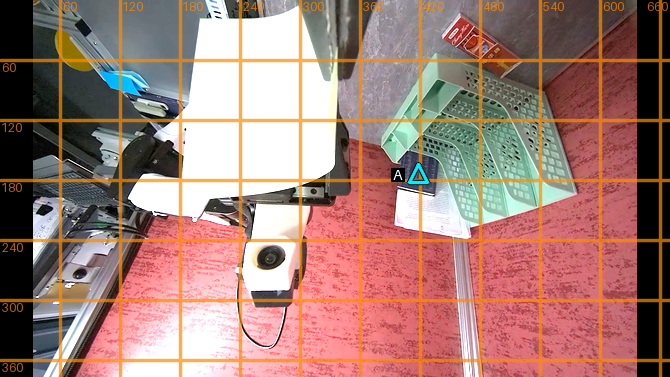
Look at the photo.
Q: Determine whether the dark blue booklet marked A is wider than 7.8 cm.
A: Yes.
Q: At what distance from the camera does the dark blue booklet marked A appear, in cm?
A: Measured from the camera, the dark blue booklet marked A is 72.6 cm away.
